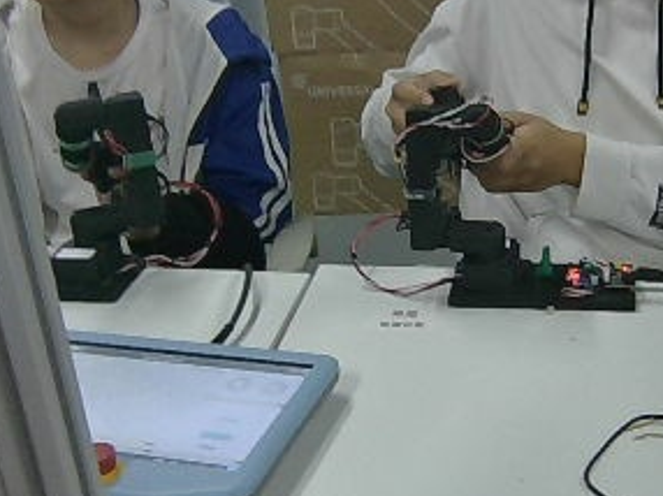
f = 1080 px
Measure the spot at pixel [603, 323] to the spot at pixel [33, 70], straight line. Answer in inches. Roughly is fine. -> 33 inches
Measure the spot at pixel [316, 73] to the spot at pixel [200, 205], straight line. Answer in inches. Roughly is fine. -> 67 inches
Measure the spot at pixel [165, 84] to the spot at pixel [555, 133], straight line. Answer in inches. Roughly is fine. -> 21 inches
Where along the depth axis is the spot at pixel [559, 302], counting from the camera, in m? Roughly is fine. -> 1.10 metres
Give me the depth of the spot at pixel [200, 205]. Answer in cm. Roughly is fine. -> 128 centimetres
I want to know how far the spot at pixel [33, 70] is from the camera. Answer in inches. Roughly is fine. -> 59 inches
